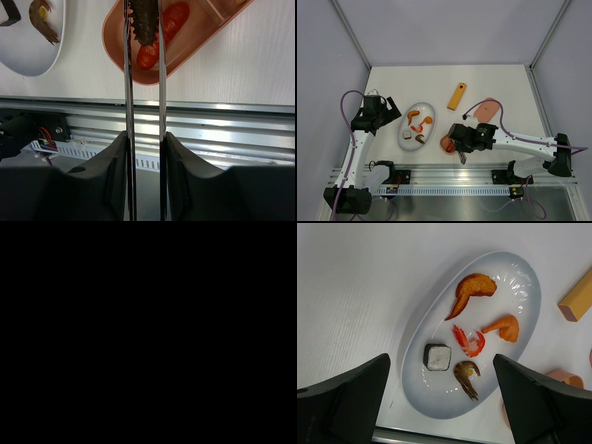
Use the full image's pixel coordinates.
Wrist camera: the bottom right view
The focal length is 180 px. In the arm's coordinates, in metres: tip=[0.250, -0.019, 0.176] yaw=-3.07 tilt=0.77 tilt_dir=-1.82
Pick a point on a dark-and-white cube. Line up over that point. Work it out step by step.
Dark-and-white cube: at (437, 357)
Going straight down, the gripper lands at: (417, 334)
Error right in the picture ≈ 0.031 m
Error up in the picture ≈ -0.037 m
Picture right, in the arm's axes = (cos(yaw), sin(yaw)) = (cos(-3.07), sin(-3.07)) = (-0.997, -0.072)
Picture up, in the arm's axes = (-sin(yaw), cos(yaw)) = (0.072, -0.997)
Move = error right × picture right + error up × picture up = 0.031 × (-0.997, -0.072) + (-0.037) × (0.072, -0.997) = (-0.034, 0.035) m
Target = tip + move = (0.250, -0.019) + (-0.034, 0.035) = (0.216, 0.016) m
Distance to move = √((-0.034)² + 0.035²) = 0.049 m
Lined up before the move (within 0.02 m)? 0.049 ≥ 0.02, so no
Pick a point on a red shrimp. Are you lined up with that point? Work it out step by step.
Red shrimp: at (469, 350)
Going straight down, the gripper lands at: (417, 334)
Error right in the picture ≈ 0.095 m
Error up in the picture ≈ -0.034 m
Picture right, in the arm's axes = (cos(yaw), sin(yaw)) = (cos(-3.07), sin(-3.07)) = (-0.997, -0.072)
Picture up, in the arm's axes = (-sin(yaw), cos(yaw)) = (0.072, -0.997)
Move = error right × picture right + error up × picture up = 0.095 × (-0.997, -0.072) + (-0.034) × (0.072, -0.997) = (-0.097, 0.027) m
Target = tip + move = (0.250, -0.019) + (-0.097, 0.027) = (0.153, 0.008) m
Distance to move = √((-0.097)² + 0.027²) = 0.101 m
Lined up (within 0.02 m)? 0.101 ≥ 0.02, so no
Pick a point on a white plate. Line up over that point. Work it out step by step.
White plate: at (421, 402)
Going straight down, the gripper lands at: (417, 334)
Error right in the picture ≈ 0.006 m
Error up in the picture ≈ -0.116 m
Picture right, in the arm's axes = (cos(yaw), sin(yaw)) = (cos(-3.07), sin(-3.07)) = (-0.997, -0.072)
Picture up, in the arm's axes = (-sin(yaw), cos(yaw)) = (0.072, -0.997)
Move = error right × picture right + error up × picture up = 0.006 × (-0.997, -0.072) + (-0.116) × (0.072, -0.997) = (-0.014, 0.115) m
Target = tip + move = (0.250, -0.019) + (-0.014, 0.115) = (0.236, 0.096) m
Distance to move = √((-0.014)² + 0.115²) = 0.116 m
Lined up before the move (within 0.02 m)? 0.116 ≥ 0.02, so no
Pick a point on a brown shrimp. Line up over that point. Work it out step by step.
Brown shrimp: at (466, 375)
Going straight down, the gripper lands at: (417, 334)
Error right in the picture ≈ 0.091 m
Error up in the picture ≈ -0.080 m
Picture right, in the arm's axes = (cos(yaw), sin(yaw)) = (cos(-3.07), sin(-3.07)) = (-0.997, -0.072)
Picture up, in the arm's axes = (-sin(yaw), cos(yaw)) = (0.072, -0.997)
Move = error right × picture right + error up × picture up = 0.091 × (-0.997, -0.072) + (-0.080) × (0.072, -0.997) = (-0.096, 0.073) m
Target = tip + move = (0.250, -0.019) + (-0.096, 0.073) = (0.154, 0.054) m
Distance to move = √((-0.096)² + 0.073²) = 0.121 m
Lined up before the move (within 0.02 m)? 0.121 ≥ 0.02, so no
